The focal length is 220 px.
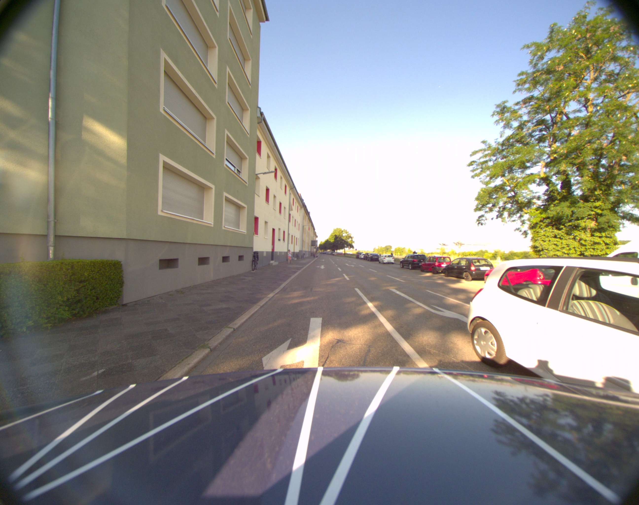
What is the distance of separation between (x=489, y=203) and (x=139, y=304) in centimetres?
2098

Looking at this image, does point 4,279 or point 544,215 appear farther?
point 544,215

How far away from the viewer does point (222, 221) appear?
10373 millimetres

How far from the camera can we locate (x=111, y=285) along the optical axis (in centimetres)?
483

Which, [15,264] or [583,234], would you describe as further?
[583,234]

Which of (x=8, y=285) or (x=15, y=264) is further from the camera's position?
(x=15, y=264)

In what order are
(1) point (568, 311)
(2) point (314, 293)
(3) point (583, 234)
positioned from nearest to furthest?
(1) point (568, 311) → (2) point (314, 293) → (3) point (583, 234)

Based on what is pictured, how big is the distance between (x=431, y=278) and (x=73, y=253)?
56.8 ft

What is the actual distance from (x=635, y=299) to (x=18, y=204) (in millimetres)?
8859

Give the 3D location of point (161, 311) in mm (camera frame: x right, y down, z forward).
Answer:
(-4024, 1428, 5678)

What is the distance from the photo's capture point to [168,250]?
6.92 metres

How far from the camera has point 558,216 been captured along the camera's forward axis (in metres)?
14.3

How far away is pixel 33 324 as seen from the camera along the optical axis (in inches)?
140

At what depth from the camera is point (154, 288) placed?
642cm

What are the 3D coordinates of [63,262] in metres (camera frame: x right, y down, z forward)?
(-5.45, 0.15, 4.76)

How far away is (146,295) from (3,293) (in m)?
2.98

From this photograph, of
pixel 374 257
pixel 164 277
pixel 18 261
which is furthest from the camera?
pixel 374 257

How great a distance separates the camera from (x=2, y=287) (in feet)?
10.8

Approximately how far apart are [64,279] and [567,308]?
7.09m

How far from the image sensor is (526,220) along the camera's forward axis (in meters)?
16.9

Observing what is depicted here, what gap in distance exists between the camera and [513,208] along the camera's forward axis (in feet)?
54.9

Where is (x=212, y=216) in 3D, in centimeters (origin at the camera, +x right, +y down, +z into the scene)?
(-454, -160, 939)

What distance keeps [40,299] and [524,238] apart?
86.6 ft
